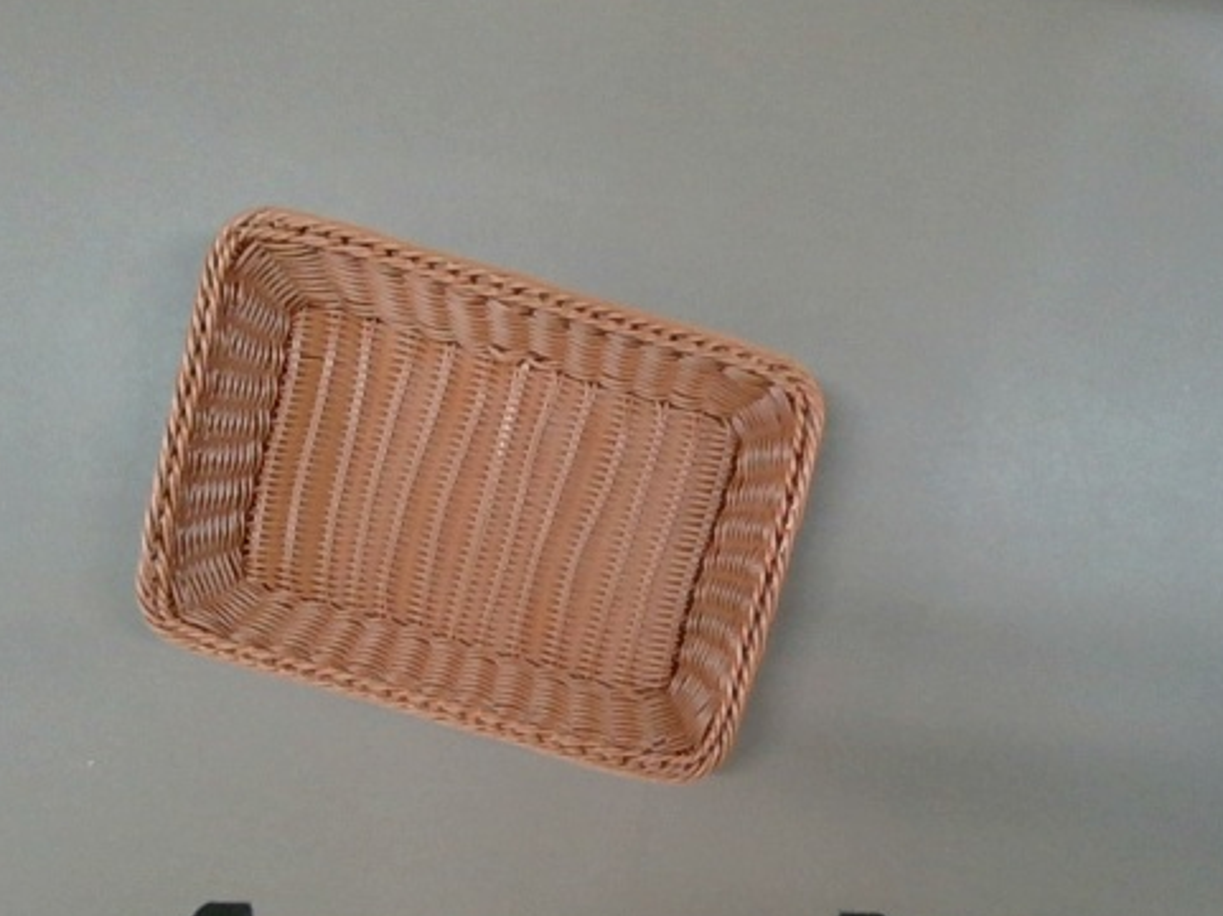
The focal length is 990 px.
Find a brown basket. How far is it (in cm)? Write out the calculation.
Position in the image: (474, 494)
Endpoints: (175, 410), (778, 583)
Size in pixels = sqrt((778 - 175)^2 + (583 - 410)^2) = 627 px
True size ≈ 34.2 cm
Distance from the camera = focal length * true size / size in pixels = 990 * 34.2 / 627 = 54.0 cm
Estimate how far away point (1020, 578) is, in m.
0.606
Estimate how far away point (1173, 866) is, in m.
0.625
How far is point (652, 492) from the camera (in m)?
0.595
